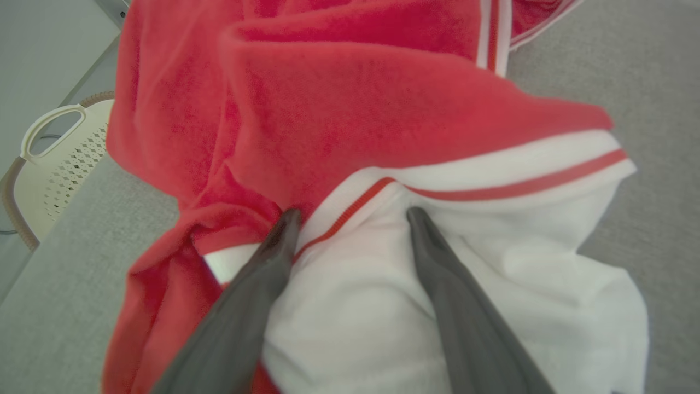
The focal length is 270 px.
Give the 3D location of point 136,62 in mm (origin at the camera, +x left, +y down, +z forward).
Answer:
(122, -83, 146)

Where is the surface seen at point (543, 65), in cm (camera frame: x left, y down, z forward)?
(-8.0, -5.9, 10.6)

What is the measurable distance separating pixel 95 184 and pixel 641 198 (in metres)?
0.217

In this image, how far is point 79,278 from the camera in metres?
0.099

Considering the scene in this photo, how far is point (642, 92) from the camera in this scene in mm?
101

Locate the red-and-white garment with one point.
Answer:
(356, 110)

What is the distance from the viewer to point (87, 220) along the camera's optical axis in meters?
0.106

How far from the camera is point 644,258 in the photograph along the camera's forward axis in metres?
0.083

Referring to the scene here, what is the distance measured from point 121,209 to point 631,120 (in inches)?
8.23

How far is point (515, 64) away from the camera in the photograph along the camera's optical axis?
107 millimetres

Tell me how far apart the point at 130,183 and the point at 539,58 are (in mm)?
183

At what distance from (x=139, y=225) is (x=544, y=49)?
185mm

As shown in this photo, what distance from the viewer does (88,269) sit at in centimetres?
9.9

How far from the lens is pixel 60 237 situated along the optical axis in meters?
0.104

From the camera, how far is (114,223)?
10.5 centimetres

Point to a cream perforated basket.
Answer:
[48,158]
